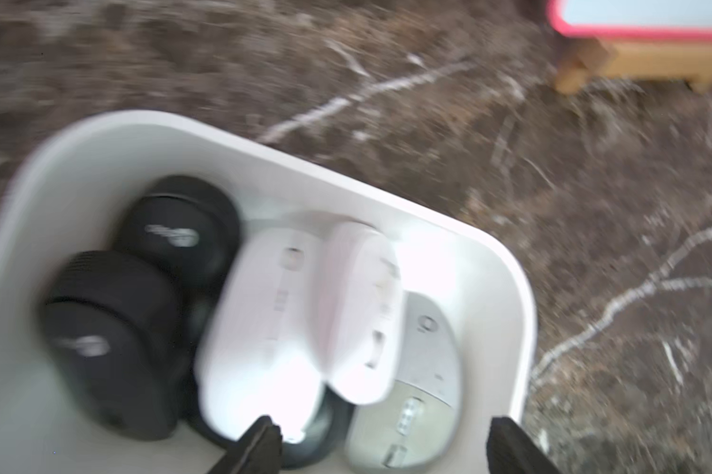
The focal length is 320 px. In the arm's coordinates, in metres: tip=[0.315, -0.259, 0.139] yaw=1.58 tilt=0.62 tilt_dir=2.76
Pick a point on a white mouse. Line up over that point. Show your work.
White mouse: pixel (358, 317)
Where the gripper would land: (351, 376)
Gap right in the image ≈ 0.004 m
Gap up in the image ≈ 0.026 m
Image right, in the arm's axes = (cos(yaw), sin(yaw)) = (cos(1.58), sin(1.58)) = (-0.009, 1.000)
Image up, in the arm's axes = (-sin(yaw), cos(yaw)) = (-1.000, -0.009)
Move = gap right * image right + gap up * image up = 0.004 * (-0.009, 1.000) + 0.026 * (-1.000, -0.009) = (-0.026, 0.004) m
Goal = tip + move = (0.315, -0.259) + (-0.026, 0.004) = (0.289, -0.255) m
Distance to move = sqrt((-0.026)^2 + 0.004^2) = 0.026 m
Lined up before the move (within 0.02 m)? 0.026 >= 0.02, so no
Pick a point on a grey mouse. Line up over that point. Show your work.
Grey mouse: pixel (402, 430)
Where the gripper would land: (351, 376)
Gap right in the image ≈ 0.039 m
Gap up in the image ≈ -0.042 m
Image right, in the arm's axes = (cos(yaw), sin(yaw)) = (cos(1.58), sin(1.58)) = (-0.009, 1.000)
Image up, in the arm's axes = (-sin(yaw), cos(yaw)) = (-1.000, -0.009)
Move = gap right * image right + gap up * image up = 0.039 * (-0.009, 1.000) + (-0.042) * (-1.000, -0.009) = (0.042, 0.039) m
Goal = tip + move = (0.315, -0.259) + (0.042, 0.039) = (0.357, -0.220) m
Distance to move = sqrt(0.042^2 + 0.039^2) = 0.057 m
Lined up before the move (within 0.02 m)? 0.057 >= 0.02, so no
